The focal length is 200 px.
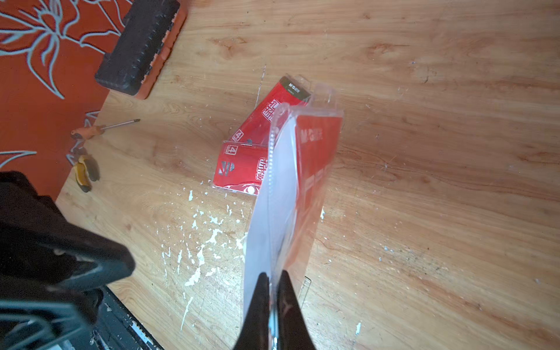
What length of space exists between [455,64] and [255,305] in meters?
0.376

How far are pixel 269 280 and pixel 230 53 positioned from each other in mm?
483

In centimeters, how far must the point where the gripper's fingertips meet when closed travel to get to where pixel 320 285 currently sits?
20.5

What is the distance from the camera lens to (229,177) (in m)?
0.347

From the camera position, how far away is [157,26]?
0.505m

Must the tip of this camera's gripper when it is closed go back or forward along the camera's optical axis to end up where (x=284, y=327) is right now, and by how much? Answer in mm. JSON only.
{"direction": "back", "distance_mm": 31}

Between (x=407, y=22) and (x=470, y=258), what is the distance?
32.6cm

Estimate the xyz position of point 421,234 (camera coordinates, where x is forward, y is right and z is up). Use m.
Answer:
(0.239, 0.180, -0.073)

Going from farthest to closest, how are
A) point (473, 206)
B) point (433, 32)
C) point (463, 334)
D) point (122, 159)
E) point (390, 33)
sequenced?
1. point (122, 159)
2. point (390, 33)
3. point (433, 32)
4. point (473, 206)
5. point (463, 334)

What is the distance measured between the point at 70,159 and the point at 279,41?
0.710 meters

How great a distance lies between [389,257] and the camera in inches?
9.64

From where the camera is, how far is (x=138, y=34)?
0.519 meters

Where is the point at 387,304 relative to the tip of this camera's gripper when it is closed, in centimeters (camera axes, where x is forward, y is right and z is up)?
(13.9, 13.5, -9.8)

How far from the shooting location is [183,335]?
321 mm

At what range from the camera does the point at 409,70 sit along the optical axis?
294mm

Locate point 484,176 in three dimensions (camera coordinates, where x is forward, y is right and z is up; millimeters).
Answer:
(231, 249, -7)

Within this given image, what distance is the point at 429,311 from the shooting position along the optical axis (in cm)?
21.8

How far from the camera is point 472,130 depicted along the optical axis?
9.70 inches

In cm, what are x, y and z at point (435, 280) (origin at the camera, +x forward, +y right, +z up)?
(22.3, 18.4, -11.7)

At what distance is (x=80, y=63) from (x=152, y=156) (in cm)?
42.0

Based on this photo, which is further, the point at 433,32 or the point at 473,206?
the point at 433,32

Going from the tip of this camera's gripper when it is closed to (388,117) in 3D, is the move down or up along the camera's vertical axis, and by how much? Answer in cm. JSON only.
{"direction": "up", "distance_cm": 12.4}

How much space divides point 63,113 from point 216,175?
1.938 ft

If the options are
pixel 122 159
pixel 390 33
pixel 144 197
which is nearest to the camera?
pixel 390 33

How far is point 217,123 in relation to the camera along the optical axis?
414 mm

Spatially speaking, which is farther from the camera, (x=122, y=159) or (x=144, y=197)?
(x=122, y=159)

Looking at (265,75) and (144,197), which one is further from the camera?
(144,197)
